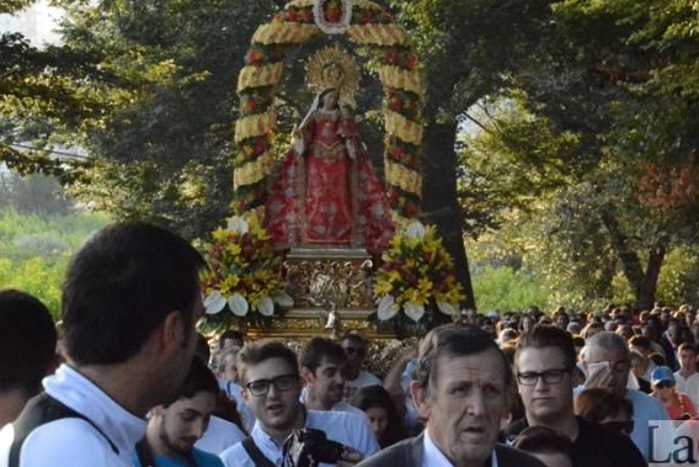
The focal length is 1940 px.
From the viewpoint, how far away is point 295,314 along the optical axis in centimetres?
2271

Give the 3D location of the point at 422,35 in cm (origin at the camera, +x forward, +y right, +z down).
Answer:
(3241, 122, -331)

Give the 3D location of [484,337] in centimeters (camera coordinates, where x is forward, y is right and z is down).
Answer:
(511, 36, 27)

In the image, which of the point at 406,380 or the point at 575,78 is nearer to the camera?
the point at 406,380

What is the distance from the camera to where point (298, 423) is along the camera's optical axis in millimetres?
7494

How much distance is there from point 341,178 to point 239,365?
15754mm

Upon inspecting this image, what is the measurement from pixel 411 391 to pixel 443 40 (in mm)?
26648

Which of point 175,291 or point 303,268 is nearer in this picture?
point 175,291

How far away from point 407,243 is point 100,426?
1885 cm

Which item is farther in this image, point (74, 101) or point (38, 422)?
point (74, 101)

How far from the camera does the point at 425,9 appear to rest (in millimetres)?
31561

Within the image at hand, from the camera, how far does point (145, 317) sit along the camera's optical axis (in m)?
3.62

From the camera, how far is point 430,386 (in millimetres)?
5051

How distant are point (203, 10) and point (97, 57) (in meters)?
16.1

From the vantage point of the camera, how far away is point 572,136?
3902 centimetres

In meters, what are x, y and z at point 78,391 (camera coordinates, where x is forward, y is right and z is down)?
(3.53, -0.49, 0.29)

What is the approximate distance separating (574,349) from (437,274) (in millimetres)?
15067

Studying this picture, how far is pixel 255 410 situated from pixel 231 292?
47.0 ft

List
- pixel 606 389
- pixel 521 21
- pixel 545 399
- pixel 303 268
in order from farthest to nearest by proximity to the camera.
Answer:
1. pixel 521 21
2. pixel 303 268
3. pixel 606 389
4. pixel 545 399

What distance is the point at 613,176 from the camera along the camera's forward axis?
33.8 metres

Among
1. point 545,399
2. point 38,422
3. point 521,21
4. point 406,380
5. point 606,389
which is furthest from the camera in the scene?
point 521,21

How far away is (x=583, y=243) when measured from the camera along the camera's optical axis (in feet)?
184

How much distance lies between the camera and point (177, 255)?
3.71 m
